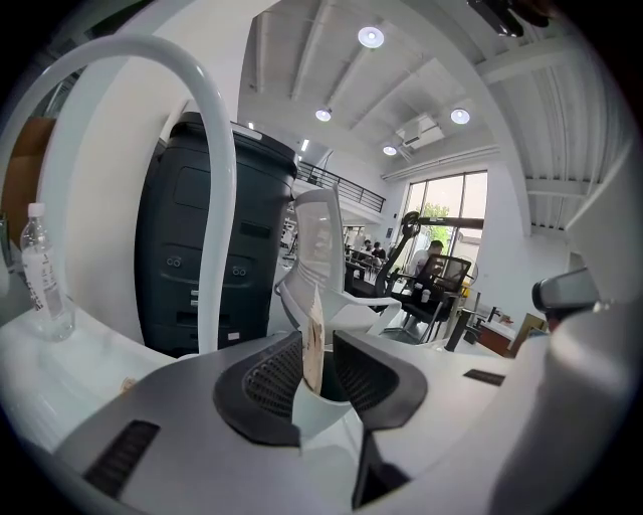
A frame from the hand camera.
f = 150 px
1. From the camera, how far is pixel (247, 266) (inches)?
About 20.5 in.
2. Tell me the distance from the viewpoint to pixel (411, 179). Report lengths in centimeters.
505.9 cm from the camera.
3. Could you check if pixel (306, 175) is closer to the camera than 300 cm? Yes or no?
No.
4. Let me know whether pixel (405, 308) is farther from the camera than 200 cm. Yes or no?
No.
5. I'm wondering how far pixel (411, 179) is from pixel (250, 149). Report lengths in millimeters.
About 6647 mm, straight-line.
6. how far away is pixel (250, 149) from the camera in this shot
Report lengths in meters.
That's 0.398 m.
